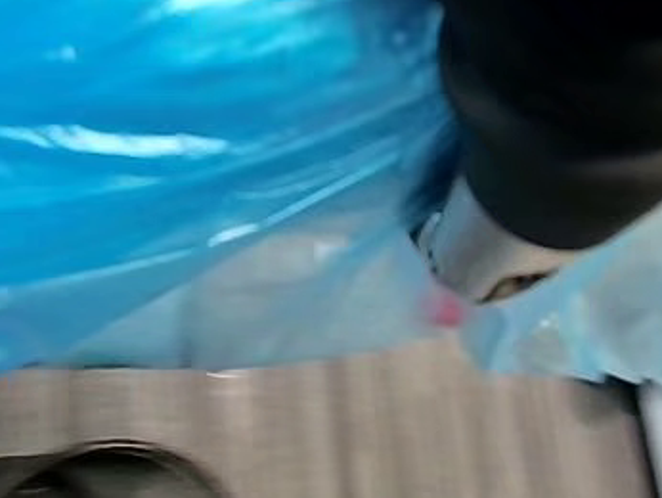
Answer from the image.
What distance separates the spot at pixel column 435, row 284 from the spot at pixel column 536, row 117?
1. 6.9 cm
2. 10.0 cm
1
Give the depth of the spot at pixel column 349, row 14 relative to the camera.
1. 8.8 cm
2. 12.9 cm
1
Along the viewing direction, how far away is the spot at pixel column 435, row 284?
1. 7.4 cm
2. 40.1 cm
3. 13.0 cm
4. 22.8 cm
3
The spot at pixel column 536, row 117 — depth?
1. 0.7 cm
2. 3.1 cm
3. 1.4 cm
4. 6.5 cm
4
